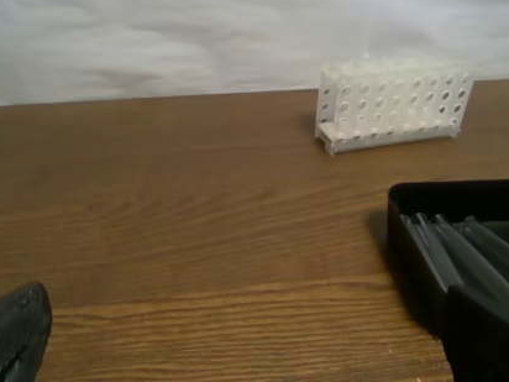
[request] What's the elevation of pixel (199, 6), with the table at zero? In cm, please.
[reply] Its height is 13.4 cm.
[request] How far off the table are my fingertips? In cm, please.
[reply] The tips are 16.7 cm up.
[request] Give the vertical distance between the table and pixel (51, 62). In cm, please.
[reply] It's 6.5 cm up.
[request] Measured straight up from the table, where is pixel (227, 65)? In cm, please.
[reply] Its height is 4.7 cm.
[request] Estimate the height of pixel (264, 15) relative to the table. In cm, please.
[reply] Its height is 11.9 cm.
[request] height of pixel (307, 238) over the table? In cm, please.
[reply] Its height is 0.0 cm.
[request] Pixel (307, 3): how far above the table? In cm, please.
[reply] Its height is 13.4 cm.
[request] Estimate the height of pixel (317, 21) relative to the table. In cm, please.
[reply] Its height is 10.8 cm.
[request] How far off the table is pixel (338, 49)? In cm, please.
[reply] It's 6.5 cm up.
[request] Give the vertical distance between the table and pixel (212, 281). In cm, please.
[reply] Its height is 0.0 cm.
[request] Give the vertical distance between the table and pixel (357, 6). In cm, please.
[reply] Its height is 12.8 cm.
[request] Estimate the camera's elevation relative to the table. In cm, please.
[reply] The camera is at 24.9 cm.
